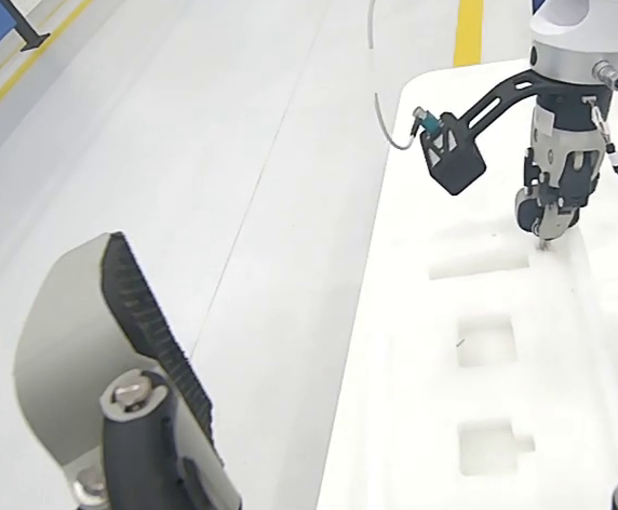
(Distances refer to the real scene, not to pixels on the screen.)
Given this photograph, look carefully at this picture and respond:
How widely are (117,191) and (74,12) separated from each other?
80.71 inches

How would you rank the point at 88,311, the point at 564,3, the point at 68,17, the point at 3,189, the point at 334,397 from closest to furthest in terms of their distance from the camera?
1. the point at 88,311
2. the point at 564,3
3. the point at 334,397
4. the point at 3,189
5. the point at 68,17

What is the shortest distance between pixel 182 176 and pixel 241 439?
3.325 ft

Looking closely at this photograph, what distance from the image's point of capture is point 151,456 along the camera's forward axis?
0.081 m

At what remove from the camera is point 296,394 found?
1.221 meters

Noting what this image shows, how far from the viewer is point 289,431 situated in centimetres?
117.3

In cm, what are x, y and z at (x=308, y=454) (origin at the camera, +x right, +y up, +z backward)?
(-0.1, -42.6, -112.5)

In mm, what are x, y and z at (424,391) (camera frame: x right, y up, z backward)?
(94, -114, -422)

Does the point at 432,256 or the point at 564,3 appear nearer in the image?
the point at 564,3

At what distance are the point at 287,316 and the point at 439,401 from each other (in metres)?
0.966

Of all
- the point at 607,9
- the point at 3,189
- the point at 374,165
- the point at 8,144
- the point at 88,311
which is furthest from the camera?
the point at 8,144

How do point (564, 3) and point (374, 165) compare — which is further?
point (374, 165)

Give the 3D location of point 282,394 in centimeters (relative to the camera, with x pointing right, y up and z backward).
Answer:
(-6.0, -32.4, -123.5)

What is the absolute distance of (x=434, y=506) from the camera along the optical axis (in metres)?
0.365

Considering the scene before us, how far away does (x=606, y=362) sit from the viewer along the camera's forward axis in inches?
15.58

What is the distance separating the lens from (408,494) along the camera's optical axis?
37.8 cm

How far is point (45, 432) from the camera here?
0.095 meters

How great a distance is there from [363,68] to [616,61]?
1.716m

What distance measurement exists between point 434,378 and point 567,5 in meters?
0.302

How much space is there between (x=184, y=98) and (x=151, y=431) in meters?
2.314

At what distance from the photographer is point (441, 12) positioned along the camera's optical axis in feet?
6.578

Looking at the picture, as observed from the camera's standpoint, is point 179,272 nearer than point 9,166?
Yes

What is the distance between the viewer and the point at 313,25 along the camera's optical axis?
2264 mm
